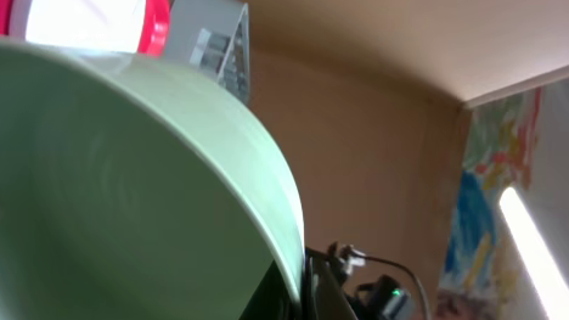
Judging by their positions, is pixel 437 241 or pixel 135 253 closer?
pixel 135 253

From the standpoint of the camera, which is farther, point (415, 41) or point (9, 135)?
point (415, 41)

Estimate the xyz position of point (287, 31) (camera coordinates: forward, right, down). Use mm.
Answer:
(962, 8, -320)

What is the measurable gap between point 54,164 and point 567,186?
2433 mm

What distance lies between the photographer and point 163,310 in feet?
0.45

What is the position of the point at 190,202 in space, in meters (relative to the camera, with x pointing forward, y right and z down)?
(0.123, -0.029, 0.013)

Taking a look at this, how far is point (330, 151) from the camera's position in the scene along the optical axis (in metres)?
1.13

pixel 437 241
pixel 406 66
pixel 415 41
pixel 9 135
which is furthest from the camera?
pixel 437 241

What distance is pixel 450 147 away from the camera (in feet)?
3.62

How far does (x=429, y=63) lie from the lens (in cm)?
93.9

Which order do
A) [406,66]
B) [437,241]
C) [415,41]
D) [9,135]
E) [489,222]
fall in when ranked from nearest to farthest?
[9,135] → [415,41] → [406,66] → [437,241] → [489,222]

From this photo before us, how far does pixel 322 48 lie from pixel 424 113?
364 millimetres

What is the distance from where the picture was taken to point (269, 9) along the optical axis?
0.88m

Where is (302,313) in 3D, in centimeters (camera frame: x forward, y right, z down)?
(7.5, 0.3, 2.8)

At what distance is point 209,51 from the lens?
582mm

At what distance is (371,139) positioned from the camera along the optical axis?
112.4 centimetres

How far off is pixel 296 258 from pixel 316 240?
1063 mm

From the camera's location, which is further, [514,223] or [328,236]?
[514,223]

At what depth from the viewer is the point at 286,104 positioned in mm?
1149

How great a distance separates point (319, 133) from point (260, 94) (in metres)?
0.21

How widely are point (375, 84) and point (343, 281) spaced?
64.9cm

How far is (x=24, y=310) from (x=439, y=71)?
0.99 meters

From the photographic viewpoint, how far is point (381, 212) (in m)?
1.11
